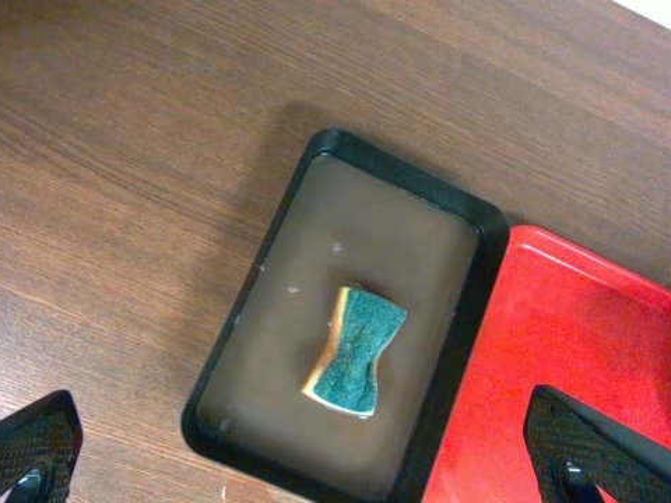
Which is it in the photo: is the sponge up or down from the black tray at pixel (334, 141)?
(A) up (B) down
Answer: B
To align with the stationary gripper, must the black tray at pixel (334, 141) move right?
(A) No (B) Yes
Answer: A
Toward which side of the photo does the sponge have to be moved to sit in line with the gripper?
(A) right (B) left
Answer: B
Suppose the gripper extends 20 inches forward. Do the fingertips end up short of the point level with the black tray at pixel (334, 141)?
(A) No (B) Yes
Answer: A
